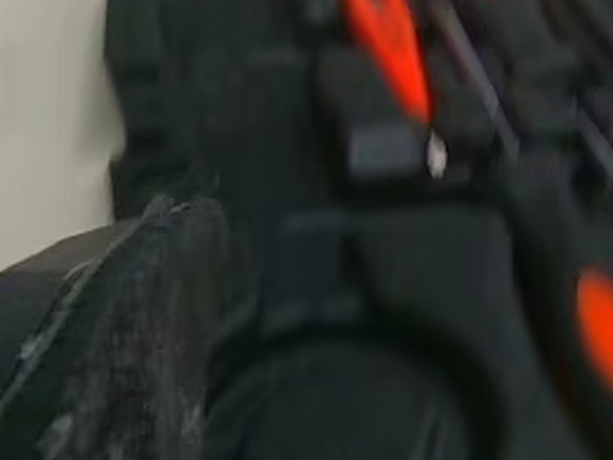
nearest to cam (the spot at 307,385|the spot at 88,333): The spot at 88,333.
distance from the spot at 239,86 to the spot at 510,112: 0.08 meters.
more remote of the spot at 253,333 and the spot at 20,298: The spot at 253,333.
proximity winner the spot at 130,373 vs the spot at 510,112: The spot at 130,373.
the spot at 239,86 depth value: 0.27 meters.
straight-line distance the spot at 253,333 to the spot at 130,373: 0.12 meters.
